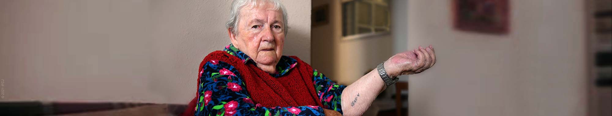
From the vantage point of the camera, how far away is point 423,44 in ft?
9.62

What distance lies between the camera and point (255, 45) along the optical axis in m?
1.09

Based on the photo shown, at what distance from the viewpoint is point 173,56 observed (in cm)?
134

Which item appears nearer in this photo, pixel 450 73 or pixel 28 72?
pixel 28 72

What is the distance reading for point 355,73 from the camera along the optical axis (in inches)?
185

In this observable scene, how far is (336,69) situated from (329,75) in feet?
0.60

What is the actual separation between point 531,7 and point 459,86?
761 mm

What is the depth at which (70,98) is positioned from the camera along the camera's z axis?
1.22 metres

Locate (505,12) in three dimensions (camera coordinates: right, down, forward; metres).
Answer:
(1.52, -0.34, 2.84)

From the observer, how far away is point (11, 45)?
1.14 m

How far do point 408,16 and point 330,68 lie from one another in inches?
87.7

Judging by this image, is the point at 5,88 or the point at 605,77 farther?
the point at 605,77

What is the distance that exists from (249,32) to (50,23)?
0.66 metres

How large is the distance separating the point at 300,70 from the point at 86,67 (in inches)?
28.1

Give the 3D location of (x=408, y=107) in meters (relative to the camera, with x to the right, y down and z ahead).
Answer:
(0.81, 0.39, 2.93)

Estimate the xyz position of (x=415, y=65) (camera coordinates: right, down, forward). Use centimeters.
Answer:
(30, 2, 101)

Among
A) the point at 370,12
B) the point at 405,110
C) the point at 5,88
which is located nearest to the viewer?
the point at 5,88

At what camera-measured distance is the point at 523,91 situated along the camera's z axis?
107 inches

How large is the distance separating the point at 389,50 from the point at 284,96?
3.21 metres

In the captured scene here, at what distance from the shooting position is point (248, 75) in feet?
3.33

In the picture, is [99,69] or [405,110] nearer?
[99,69]

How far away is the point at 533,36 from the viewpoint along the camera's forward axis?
2709 millimetres

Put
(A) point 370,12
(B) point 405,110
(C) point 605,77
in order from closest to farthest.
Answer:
(C) point 605,77
(B) point 405,110
(A) point 370,12
